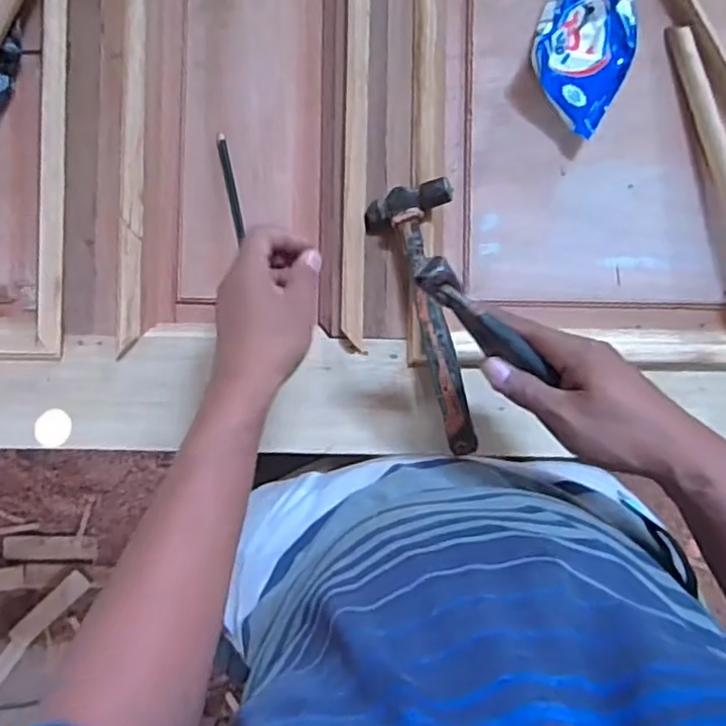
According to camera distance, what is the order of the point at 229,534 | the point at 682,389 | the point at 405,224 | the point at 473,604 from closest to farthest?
the point at 473,604
the point at 229,534
the point at 405,224
the point at 682,389

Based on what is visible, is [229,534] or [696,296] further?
[696,296]

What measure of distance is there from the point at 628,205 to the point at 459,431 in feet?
0.907

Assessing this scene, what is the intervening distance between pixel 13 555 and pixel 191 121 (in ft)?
4.235

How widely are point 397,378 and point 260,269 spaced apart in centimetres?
20.4

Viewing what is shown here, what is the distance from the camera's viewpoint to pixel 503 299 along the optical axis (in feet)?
2.128

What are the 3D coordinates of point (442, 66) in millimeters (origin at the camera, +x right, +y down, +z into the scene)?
(78, -296, 616)

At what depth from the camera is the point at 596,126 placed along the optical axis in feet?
2.008

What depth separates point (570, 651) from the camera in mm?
320

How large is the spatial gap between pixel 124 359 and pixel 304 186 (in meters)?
0.247

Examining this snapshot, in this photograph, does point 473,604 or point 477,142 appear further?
point 477,142

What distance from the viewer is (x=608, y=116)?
61.9 centimetres

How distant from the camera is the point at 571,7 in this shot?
22.78 inches

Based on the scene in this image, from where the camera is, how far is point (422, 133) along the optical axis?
1.989 feet

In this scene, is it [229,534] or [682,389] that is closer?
[229,534]

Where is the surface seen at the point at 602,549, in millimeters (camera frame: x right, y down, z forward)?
(140, 106, 414)

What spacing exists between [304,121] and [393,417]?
1.002 feet

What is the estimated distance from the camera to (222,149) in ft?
2.023

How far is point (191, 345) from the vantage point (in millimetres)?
628

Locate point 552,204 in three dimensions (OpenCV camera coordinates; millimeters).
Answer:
(185, -160, 639)

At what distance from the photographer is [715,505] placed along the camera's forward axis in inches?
16.48

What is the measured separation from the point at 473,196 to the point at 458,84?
4.46 inches

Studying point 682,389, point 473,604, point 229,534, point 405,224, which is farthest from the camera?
point 682,389
